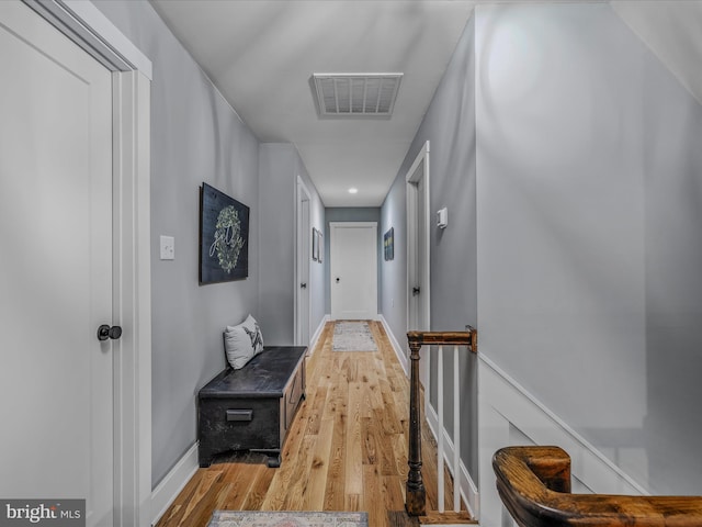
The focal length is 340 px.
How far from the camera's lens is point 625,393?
1.56 metres

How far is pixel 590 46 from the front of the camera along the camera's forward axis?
1594 millimetres

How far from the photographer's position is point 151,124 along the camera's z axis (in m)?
1.61

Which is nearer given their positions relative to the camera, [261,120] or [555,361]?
[555,361]

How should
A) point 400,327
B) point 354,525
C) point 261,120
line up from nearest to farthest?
point 354,525 → point 261,120 → point 400,327

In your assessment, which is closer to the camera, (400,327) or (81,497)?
(81,497)

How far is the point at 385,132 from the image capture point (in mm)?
3170

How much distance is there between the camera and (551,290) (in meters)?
1.60

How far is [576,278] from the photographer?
1590 millimetres

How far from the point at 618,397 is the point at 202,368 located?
2.20 m

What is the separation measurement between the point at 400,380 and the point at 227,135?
2719 mm

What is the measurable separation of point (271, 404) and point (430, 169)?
1.92 metres

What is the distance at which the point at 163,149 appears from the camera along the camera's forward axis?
5.61ft

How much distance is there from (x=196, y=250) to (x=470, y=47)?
1.85 metres

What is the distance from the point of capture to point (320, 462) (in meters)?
2.05

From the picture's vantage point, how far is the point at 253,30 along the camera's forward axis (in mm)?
1790

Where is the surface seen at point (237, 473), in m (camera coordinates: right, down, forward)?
(-0.65, 1.20, 1.96)

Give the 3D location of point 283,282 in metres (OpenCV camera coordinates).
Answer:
(-0.66, 0.19, 3.34)

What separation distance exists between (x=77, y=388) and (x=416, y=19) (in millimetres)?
2199

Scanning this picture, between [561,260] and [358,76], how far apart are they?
64.0 inches

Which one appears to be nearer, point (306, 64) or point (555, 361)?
point (555, 361)

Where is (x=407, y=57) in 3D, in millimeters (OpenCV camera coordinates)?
(333, -1211, 2025)

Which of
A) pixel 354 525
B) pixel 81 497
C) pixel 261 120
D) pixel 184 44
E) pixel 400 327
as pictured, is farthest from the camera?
pixel 400 327
